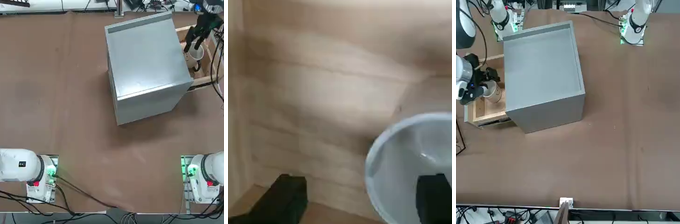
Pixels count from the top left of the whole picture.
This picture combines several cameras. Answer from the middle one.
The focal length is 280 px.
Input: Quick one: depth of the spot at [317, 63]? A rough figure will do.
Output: 25 cm
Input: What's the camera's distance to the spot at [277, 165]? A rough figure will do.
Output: 32 cm
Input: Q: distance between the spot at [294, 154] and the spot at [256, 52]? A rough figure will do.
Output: 11 cm
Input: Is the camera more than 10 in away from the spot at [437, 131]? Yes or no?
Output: No
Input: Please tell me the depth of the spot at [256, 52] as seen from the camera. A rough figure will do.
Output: 27 cm
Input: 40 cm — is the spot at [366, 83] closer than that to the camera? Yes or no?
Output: Yes
